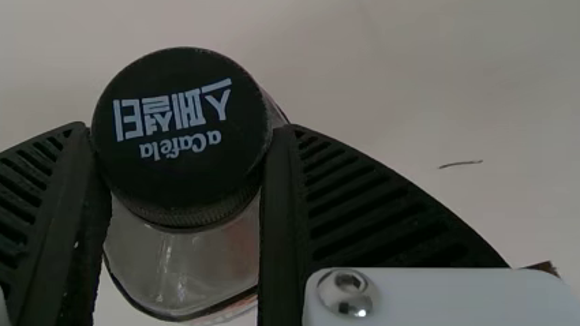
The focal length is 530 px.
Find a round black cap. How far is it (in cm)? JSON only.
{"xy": [180, 128], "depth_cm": 11.7}
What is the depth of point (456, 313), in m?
0.066
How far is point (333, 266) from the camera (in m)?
0.082
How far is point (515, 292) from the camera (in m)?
0.069
